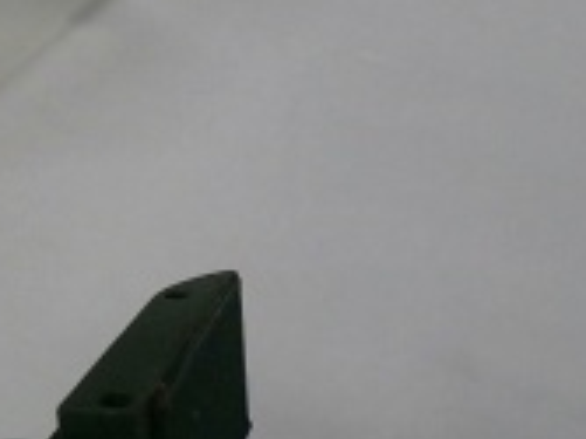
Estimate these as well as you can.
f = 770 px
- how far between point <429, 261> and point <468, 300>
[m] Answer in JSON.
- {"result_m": 0.016}
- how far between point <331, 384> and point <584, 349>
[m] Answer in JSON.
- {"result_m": 0.061}
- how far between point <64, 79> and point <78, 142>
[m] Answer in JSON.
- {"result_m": 0.035}
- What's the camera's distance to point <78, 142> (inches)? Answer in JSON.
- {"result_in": 9.5}
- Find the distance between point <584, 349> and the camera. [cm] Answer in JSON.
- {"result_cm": 17.2}
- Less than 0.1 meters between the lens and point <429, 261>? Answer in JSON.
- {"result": false}
